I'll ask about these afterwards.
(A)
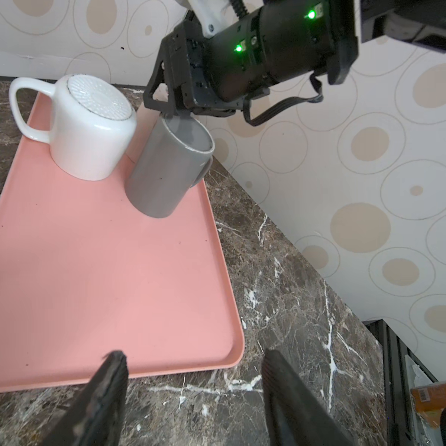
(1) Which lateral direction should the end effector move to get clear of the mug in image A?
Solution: Right.
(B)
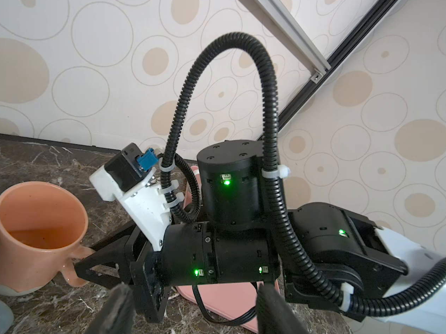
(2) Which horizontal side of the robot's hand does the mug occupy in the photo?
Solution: Left.
